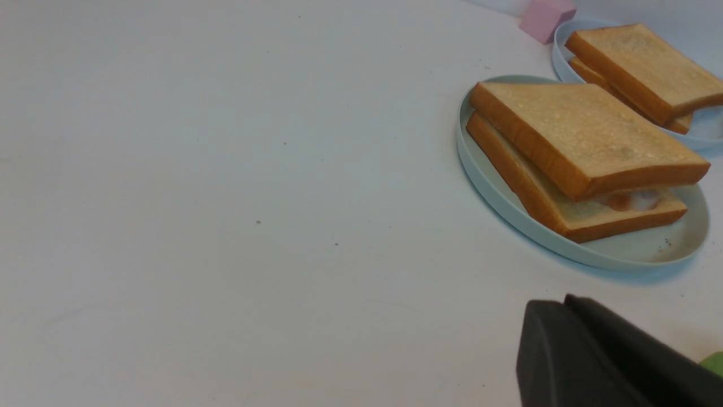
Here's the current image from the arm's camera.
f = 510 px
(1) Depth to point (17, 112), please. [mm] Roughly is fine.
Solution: 268 mm
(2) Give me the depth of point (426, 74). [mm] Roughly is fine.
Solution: 406 mm
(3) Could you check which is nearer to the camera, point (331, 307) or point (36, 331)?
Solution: Point (36, 331)
